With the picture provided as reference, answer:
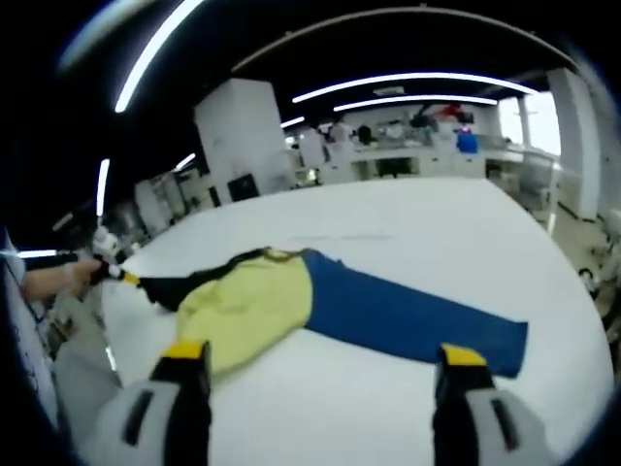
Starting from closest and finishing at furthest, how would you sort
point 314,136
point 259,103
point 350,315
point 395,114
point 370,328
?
point 370,328 → point 350,315 → point 314,136 → point 259,103 → point 395,114

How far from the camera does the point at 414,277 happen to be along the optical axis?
1.035 feet

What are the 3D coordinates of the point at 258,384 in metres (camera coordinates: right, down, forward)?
(-0.076, 0.168, 0.206)

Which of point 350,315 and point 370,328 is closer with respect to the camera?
point 370,328

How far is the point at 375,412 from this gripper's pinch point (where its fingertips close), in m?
0.119

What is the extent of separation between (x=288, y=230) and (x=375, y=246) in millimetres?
301

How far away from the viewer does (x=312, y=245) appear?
0.503m

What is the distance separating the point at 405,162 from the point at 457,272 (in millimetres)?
3127

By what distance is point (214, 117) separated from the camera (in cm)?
237.6

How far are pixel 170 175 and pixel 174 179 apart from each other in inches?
7.61

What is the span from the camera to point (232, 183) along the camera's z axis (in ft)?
8.387

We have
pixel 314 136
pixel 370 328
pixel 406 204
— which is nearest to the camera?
pixel 370 328

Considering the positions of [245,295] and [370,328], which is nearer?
[370,328]

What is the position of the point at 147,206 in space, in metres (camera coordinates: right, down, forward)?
(-4.912, -1.259, 4.190)

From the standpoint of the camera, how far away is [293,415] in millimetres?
165

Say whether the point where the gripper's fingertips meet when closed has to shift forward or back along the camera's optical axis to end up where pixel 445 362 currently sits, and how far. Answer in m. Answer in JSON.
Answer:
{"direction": "back", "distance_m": 0.057}

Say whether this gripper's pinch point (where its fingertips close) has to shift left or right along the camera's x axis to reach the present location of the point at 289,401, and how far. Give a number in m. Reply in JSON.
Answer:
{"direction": "left", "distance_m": 0.045}

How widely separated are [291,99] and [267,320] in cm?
532.2

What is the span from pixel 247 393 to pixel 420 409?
0.199 metres

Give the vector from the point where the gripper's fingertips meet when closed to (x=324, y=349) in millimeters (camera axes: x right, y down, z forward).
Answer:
(-5, 73, 112)

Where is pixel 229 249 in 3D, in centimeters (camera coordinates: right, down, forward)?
(-29.6, -0.4, 62.3)

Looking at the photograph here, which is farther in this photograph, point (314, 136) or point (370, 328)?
point (314, 136)

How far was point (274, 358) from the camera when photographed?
241 millimetres

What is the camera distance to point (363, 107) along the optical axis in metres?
4.990

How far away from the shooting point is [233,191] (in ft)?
8.582

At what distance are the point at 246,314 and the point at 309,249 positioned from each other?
212 millimetres

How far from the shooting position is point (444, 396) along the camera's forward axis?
5.7 centimetres
